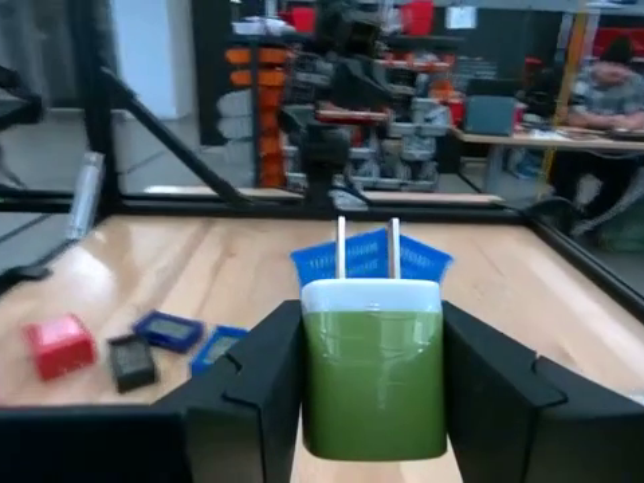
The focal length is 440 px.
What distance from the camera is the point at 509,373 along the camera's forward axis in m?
0.07

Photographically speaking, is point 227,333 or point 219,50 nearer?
point 227,333

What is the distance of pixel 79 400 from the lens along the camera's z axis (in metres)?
0.35

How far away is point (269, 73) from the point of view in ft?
7.87

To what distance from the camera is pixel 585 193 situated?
8.387ft

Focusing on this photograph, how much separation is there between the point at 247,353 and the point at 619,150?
8.217 ft

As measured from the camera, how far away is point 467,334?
8.2 centimetres

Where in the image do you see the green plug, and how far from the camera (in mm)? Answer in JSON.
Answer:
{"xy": [372, 376], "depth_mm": 83}

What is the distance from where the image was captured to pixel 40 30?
4062 mm

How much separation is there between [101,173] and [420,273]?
53.6cm

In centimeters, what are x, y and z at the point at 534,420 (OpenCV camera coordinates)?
(2.9, 2.4, 5.8)

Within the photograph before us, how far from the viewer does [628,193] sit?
98.10 inches

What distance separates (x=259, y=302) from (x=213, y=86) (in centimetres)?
340.7

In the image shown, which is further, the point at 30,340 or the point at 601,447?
the point at 30,340

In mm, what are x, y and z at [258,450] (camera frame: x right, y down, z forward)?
(-9, 28, 59)

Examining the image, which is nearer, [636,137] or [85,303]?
[85,303]

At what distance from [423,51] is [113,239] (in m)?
1.79

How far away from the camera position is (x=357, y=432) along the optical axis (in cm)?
8.2
